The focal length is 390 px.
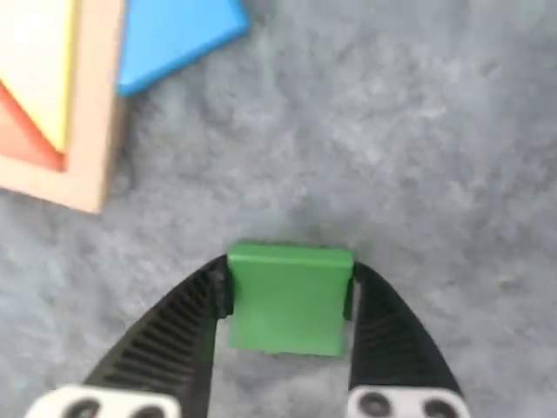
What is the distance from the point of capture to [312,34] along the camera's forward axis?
3.51 inches

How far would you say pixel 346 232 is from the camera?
0.368ft

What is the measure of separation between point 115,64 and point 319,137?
1.95 inches

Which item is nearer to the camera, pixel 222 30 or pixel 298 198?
pixel 222 30

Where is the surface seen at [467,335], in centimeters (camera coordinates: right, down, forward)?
(5.8, 4.1, 12.7)

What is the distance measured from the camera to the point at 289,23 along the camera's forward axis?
0.088m

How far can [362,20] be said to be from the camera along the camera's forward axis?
87 millimetres

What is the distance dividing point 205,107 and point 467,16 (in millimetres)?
63

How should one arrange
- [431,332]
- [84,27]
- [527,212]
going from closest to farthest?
1. [84,27]
2. [527,212]
3. [431,332]

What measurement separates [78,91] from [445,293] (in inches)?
4.44

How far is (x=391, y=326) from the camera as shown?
0.094m

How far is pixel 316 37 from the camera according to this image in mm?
89

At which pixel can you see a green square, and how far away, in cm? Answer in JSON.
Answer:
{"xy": [287, 296], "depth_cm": 11.2}

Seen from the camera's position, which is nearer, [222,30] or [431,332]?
[222,30]

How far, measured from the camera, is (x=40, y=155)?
9.5 centimetres

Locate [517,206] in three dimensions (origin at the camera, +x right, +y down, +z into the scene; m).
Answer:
(0.062, -0.001, 0.106)

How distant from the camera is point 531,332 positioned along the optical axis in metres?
0.125
